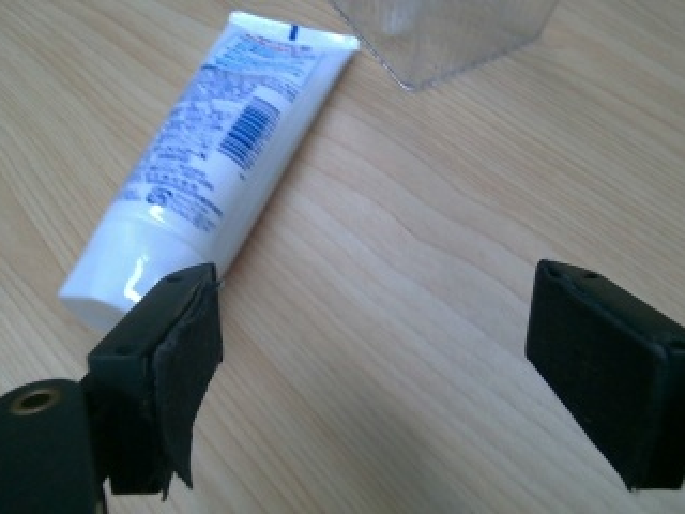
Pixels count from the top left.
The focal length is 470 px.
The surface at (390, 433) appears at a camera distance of fifteen centimetres.
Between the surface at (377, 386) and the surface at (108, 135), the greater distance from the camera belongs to the surface at (108, 135).
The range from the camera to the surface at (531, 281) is seventeen centimetres.
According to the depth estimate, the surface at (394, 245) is seventeen centimetres from the camera.
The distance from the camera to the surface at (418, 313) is sixteen centimetres.
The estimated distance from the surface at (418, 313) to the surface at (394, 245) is three centimetres.
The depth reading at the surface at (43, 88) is twenty centimetres.
